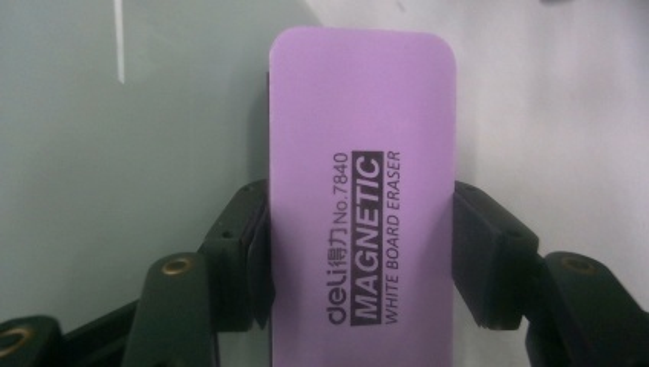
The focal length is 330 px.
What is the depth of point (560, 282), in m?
0.057
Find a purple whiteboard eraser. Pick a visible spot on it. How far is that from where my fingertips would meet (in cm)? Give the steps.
Where the fingertips would meet: at (352, 205), depth ≈ 11.4 cm
Purple whiteboard eraser: at (363, 81), depth ≈ 8.0 cm
Ahead = object depth - fingertip depth = 8.0 - 11.4 = -3.4 cm
Right of the fingertips ≈ 0.0 cm
Down from the fingertips ≈ -3.2 cm
Distance = √(ahead² + right² + down²) = √((-3.4)² + 0.0² + (-3.2)²) = 4.7 cm
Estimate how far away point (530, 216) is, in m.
0.142
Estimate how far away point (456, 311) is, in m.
0.129
